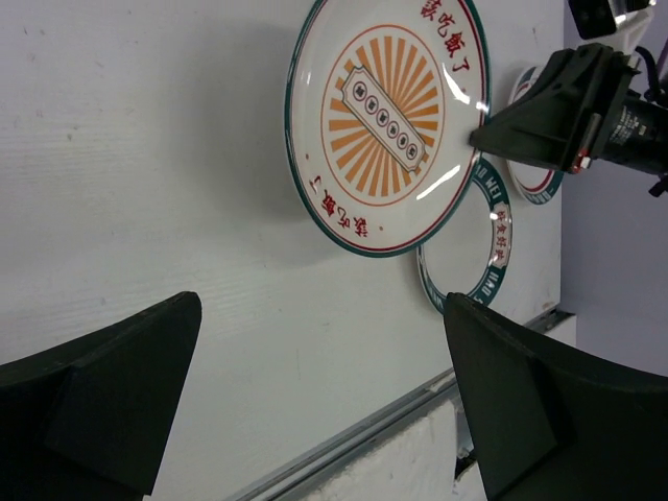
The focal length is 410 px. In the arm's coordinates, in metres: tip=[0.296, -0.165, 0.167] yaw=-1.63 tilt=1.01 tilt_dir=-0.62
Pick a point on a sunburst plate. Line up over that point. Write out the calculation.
Sunburst plate: pixel (381, 116)
Going straight down, the gripper lands at: (167, 265)
Gap right in the picture ≈ 0.113 m
Gap up in the picture ≈ 0.100 m
Picture right, in the arm's axes = (cos(yaw), sin(yaw)) = (cos(-1.63), sin(-1.63)) = (-0.059, -0.998)
Picture up, in the arm's axes = (-sin(yaw), cos(yaw)) = (0.998, -0.059)
Move = gap right × picture right + gap up × picture up = 0.113 × (-0.059, -0.998) + 0.100 × (0.998, -0.059) = (0.093, -0.119) m
Goal = tip + move = (0.296, -0.165) + (0.093, -0.119) = (0.389, -0.284) m
Length of the move = √(0.093² + (-0.119)²) = 0.151 m
Lined up before moving (within 0.02 m)? 0.151 ≥ 0.02, so no
